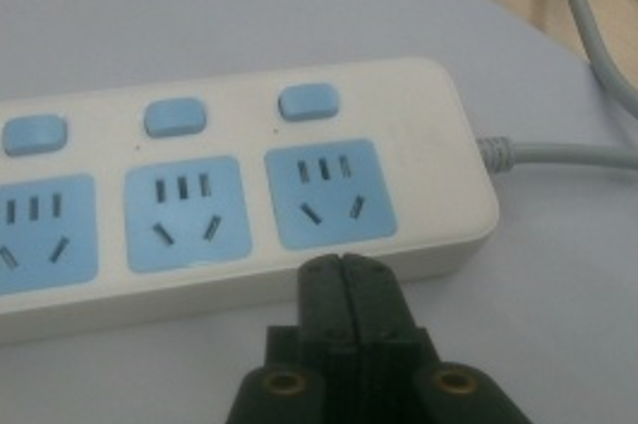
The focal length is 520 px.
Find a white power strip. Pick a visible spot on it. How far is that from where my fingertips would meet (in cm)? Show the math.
Where the fingertips would meet: pixel (335, 293), depth ~ 11.2 cm
White power strip: pixel (137, 204), depth ~ 15.0 cm
Ahead = object depth - fingertip depth = 15.0 - 11.2 = 3.8 cm
Right of the fingertips ~ -5.4 cm
Down from the fingertips ~ -2.3 cm
Straight-line distance = sqrt(ahead**2 + right**2 + down**2) = sqrt(3.8**2 + (-5.4)**2 + (-2.3)**2) = 7.0 cm
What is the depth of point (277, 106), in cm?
16.6
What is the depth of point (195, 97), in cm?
16.6
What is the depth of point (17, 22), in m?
0.21
